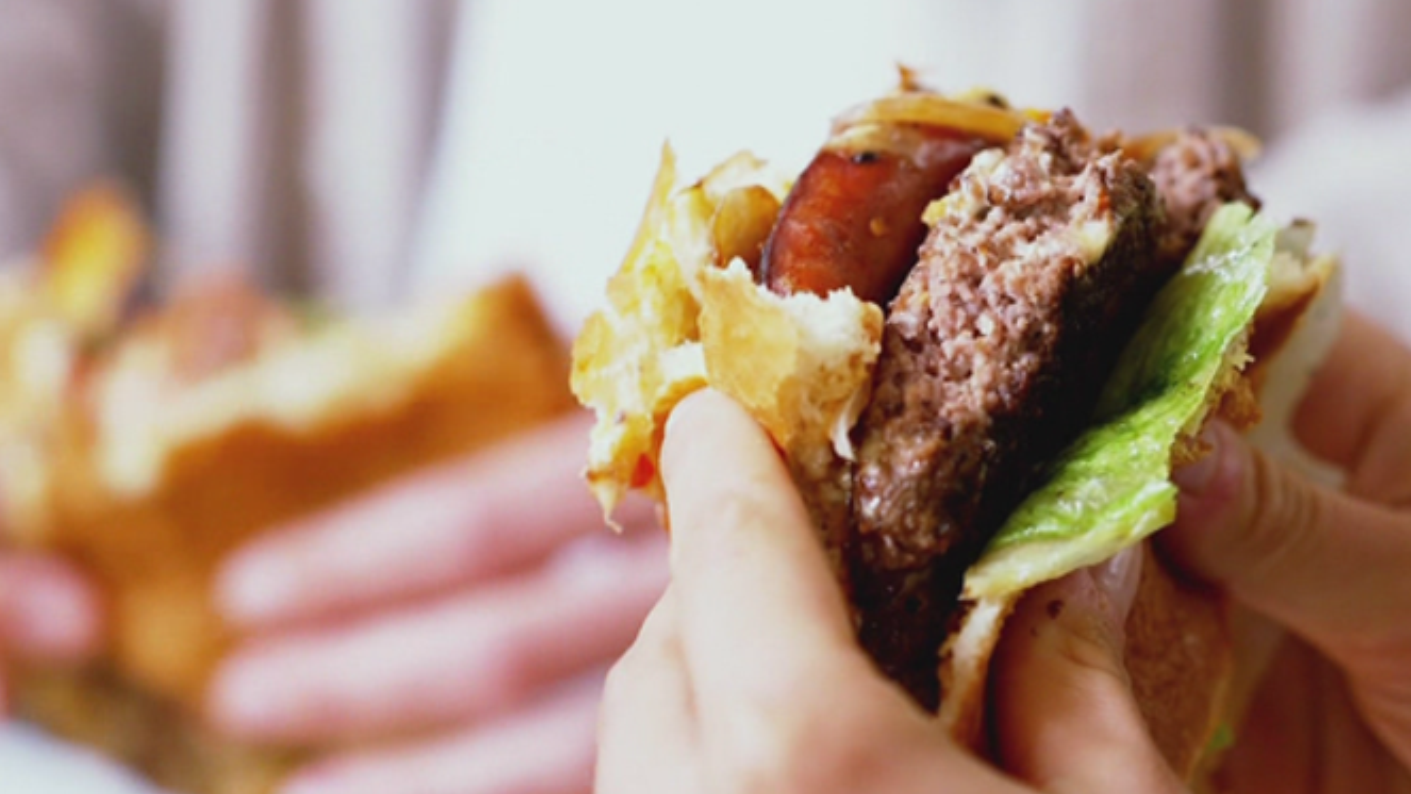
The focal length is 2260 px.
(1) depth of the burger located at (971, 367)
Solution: 27.0 cm
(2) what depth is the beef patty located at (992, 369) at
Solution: 26.9 cm
